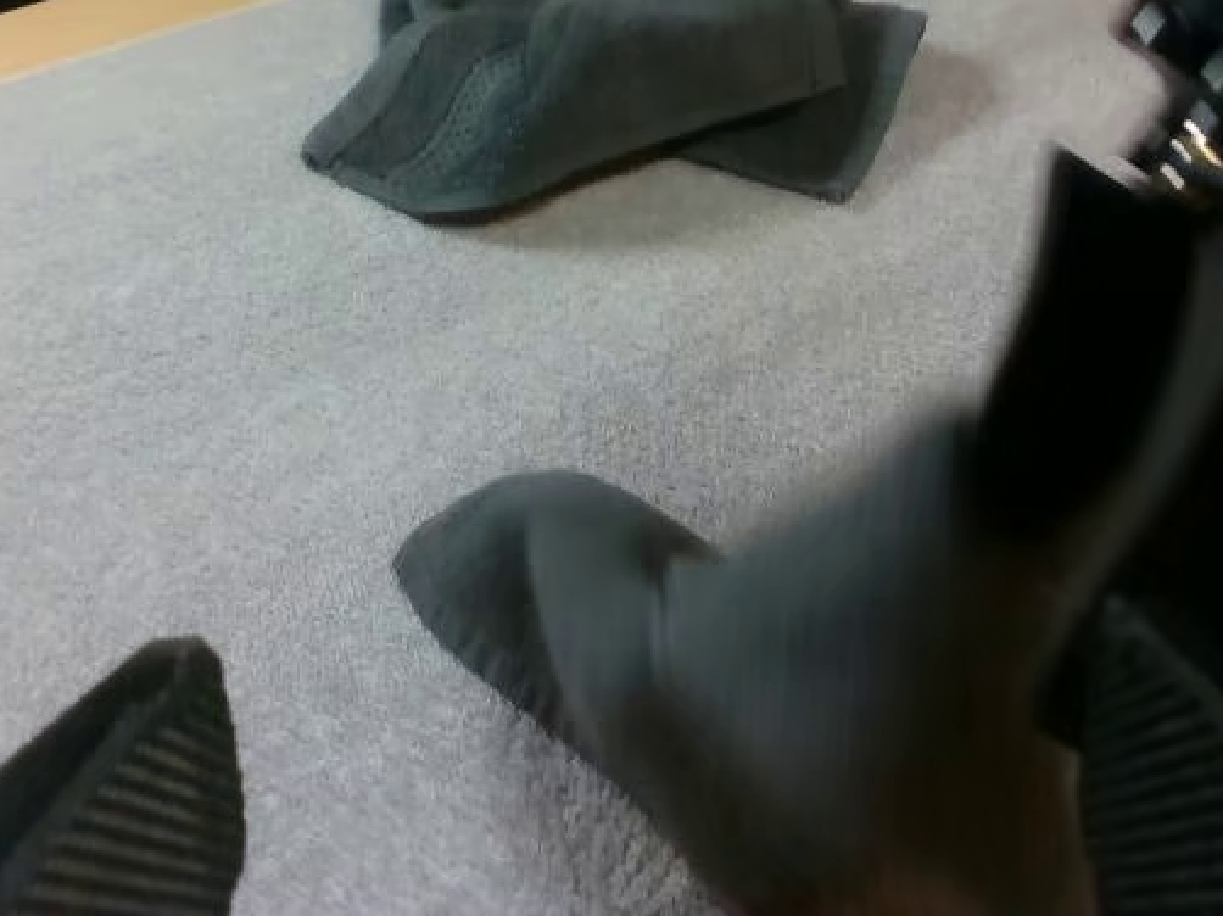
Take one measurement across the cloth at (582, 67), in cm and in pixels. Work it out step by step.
Physical size ≈ 23.9 cm
Edges: (384, 4), (867, 158)
Apparent size = √((867 − 384)² + (158 − 4)²) = 507 px
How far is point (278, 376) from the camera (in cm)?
55.2
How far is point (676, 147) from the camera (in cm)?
64.2
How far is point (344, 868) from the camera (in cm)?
42.0
